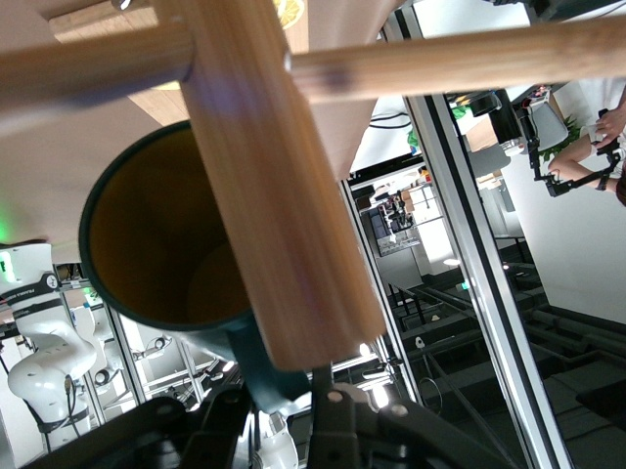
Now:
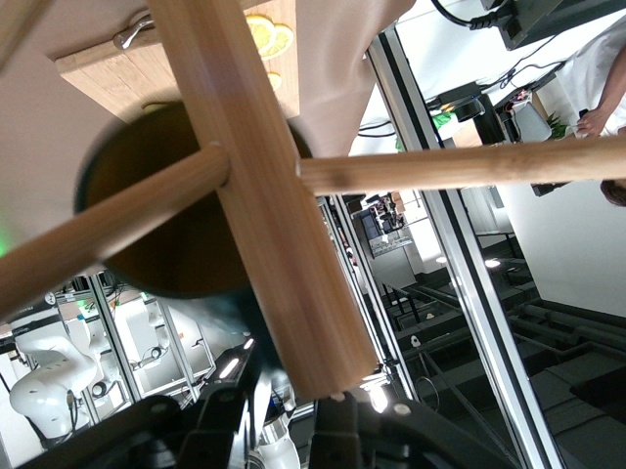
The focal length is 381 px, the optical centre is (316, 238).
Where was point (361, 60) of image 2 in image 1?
[375, 40]
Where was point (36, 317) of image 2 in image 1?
[37, 300]
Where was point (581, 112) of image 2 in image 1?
[600, 112]
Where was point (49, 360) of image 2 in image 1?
[49, 344]
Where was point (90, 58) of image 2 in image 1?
[86, 18]
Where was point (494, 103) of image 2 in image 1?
[511, 98]
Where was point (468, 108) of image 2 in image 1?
[484, 102]
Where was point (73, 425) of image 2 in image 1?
[70, 410]
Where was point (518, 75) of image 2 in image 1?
hidden
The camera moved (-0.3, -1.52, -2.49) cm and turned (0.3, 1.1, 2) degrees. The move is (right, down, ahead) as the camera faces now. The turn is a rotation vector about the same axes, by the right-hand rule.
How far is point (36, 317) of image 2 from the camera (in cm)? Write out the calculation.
Same point in image 1: (37, 300)
Lens distortion: small
Without the rotation = (37, 300) rotated by (-0.3, -1.1, -2) degrees = (28, 313)
Parallax in x = 28 − 36 = -8 px, too small to triangulate
Depth by eye ≈ 100.7 cm
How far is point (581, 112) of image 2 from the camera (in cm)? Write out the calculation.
Same point in image 1: (600, 112)
Lens distortion: small
Without the rotation = (600, 112) rotated by (-0.3, -1.1, -2) degrees = (584, 106)
Parallax in y = 106 − 112 = -6 px, too small to triangulate
Depth by eye ≈ 139.6 cm
